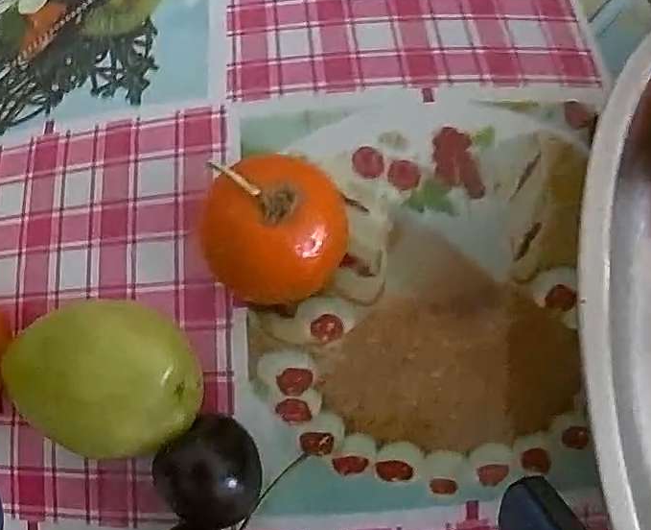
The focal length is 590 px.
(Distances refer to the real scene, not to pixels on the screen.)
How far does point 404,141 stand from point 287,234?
0.057m

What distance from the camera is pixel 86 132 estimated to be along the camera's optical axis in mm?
175

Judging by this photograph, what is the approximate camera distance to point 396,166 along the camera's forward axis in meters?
0.166

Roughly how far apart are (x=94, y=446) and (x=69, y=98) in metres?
0.119

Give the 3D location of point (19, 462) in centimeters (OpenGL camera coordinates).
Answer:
(-8.7, -5.6, -14.6)

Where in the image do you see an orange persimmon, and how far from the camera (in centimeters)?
(274, 229), 13.1 centimeters

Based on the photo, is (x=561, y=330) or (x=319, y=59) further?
(x=319, y=59)

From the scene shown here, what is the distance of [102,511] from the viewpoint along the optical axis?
142 mm

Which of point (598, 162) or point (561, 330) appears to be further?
point (561, 330)

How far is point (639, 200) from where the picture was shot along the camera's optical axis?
152mm

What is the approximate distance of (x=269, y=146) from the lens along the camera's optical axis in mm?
169

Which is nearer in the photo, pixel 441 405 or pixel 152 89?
pixel 441 405

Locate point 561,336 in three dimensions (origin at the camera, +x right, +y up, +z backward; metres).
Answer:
(0.065, -0.018, -0.151)

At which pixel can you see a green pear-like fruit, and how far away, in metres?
[102,378], 0.120 metres

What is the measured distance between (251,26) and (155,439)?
134 mm

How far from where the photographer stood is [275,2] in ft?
0.611

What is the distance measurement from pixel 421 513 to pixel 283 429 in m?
0.042

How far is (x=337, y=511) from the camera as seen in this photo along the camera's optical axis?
0.460ft

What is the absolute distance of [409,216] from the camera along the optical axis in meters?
0.162
